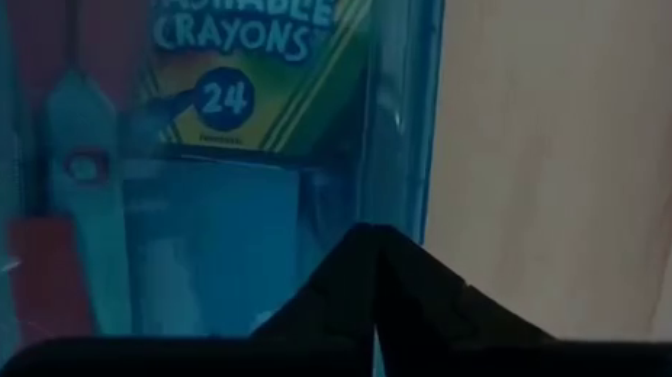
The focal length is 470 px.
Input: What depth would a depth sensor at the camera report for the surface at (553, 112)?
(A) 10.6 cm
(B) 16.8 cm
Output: B
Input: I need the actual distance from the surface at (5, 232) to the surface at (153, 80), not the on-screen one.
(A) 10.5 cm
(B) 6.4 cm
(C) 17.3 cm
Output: B
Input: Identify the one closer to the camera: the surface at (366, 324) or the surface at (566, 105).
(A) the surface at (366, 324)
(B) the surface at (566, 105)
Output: A
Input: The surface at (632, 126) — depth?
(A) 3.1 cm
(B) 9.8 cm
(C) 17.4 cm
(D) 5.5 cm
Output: C
